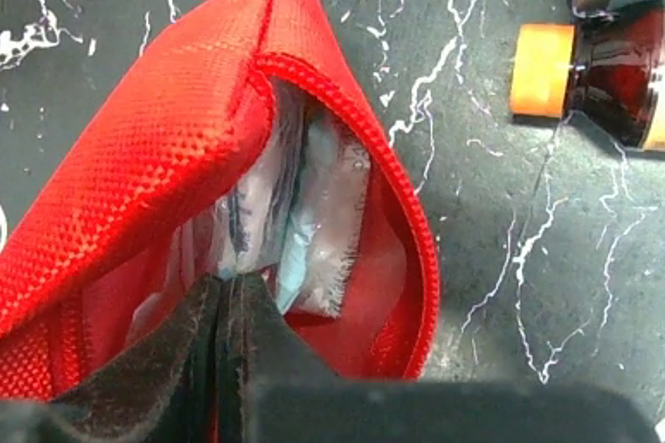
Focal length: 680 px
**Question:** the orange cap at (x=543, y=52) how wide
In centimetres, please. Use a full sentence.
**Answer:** Width-wise, the orange cap at (x=543, y=52) comes in at 1.5 cm.

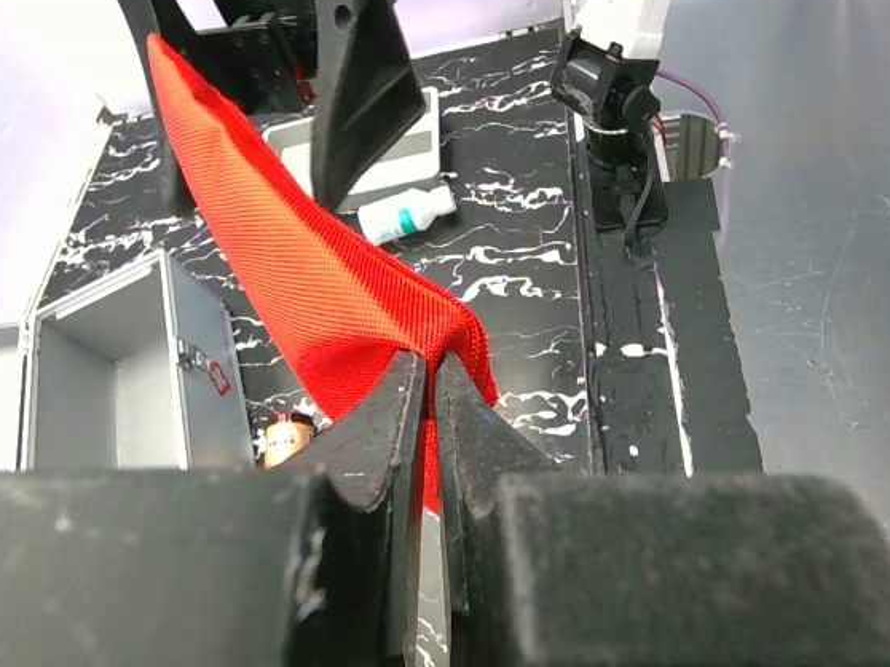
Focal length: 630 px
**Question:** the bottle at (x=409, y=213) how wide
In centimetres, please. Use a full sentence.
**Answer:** Width-wise, the bottle at (x=409, y=213) comes in at 4.2 cm.

